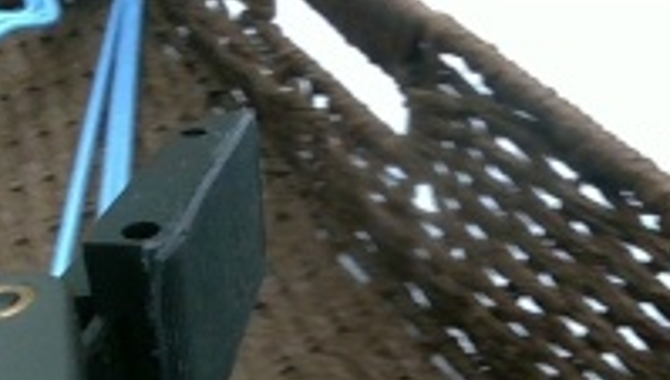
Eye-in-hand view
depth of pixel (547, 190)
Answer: I'd estimate 7.2in.
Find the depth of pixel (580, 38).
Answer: It's about 15.2in away.
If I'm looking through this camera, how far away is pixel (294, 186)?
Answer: 11.7in from the camera.
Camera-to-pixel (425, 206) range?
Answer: Pixel (425, 206) sits about 8.9in away.
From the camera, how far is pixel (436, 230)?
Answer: Roughly 8.8in.
